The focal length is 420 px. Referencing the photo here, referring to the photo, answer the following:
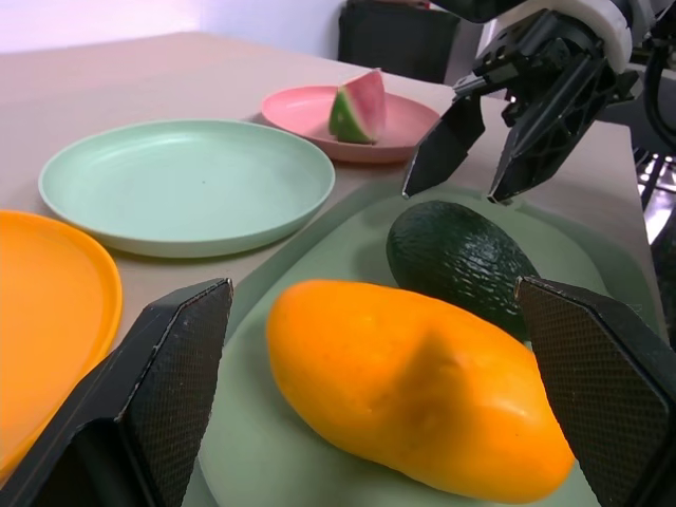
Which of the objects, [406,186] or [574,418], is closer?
[574,418]

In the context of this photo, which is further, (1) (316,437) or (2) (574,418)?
(1) (316,437)

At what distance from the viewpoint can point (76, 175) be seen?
11.41 inches

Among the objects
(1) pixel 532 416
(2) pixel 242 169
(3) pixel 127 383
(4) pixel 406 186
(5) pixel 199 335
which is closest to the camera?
(3) pixel 127 383

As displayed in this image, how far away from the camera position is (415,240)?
0.202 meters

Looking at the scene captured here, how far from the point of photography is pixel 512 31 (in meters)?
0.200

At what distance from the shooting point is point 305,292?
0.512 feet

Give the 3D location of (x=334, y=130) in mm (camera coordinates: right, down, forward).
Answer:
(-3, -120, 398)

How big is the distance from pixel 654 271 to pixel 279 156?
287 millimetres

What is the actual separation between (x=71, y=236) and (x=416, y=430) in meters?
0.208

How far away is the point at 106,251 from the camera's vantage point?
0.218 meters

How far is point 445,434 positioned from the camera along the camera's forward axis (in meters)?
0.119

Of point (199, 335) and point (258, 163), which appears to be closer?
point (199, 335)

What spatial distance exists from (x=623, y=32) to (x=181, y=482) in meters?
0.231

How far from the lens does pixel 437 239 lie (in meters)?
0.199

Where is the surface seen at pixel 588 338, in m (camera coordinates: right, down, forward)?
(0.044, 0.015, 0.073)

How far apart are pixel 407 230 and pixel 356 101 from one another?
0.710ft

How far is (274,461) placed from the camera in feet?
0.471

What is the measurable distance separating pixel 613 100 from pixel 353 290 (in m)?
0.142

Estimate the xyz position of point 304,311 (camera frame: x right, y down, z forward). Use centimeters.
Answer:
(-1.2, 2.0, 14.8)

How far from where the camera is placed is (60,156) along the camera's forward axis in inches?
11.33

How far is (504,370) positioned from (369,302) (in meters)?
0.046

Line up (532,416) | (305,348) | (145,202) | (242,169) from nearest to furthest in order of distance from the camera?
(532,416)
(305,348)
(145,202)
(242,169)
